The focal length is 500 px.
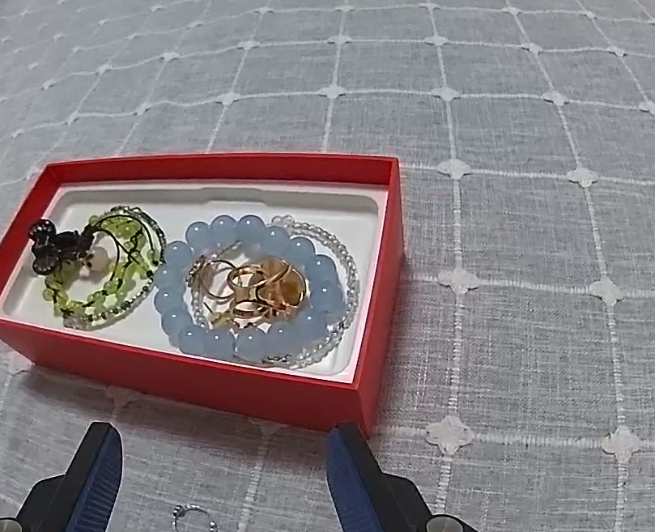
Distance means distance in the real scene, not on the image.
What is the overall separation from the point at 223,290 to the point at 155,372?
40mm

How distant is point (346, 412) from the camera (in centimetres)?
15.7

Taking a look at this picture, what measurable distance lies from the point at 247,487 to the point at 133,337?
0.246 feet

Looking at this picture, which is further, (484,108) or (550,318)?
(484,108)

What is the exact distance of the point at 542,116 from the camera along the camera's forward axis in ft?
0.90

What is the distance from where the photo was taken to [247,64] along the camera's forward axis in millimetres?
351

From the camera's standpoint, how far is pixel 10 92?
0.44m

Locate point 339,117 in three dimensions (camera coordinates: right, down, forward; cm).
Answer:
(1.0, -9.0, 29.5)

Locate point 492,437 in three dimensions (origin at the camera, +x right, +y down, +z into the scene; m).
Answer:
(0.064, 0.062, 0.172)

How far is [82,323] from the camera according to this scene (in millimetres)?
189

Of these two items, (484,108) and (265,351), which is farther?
(484,108)

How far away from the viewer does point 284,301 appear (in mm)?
177

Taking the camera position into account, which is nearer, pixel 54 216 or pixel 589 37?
pixel 54 216

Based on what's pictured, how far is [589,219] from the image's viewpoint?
0.23 metres

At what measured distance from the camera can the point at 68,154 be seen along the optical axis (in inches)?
12.95

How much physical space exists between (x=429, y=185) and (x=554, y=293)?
85mm

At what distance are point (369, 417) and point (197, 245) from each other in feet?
0.32
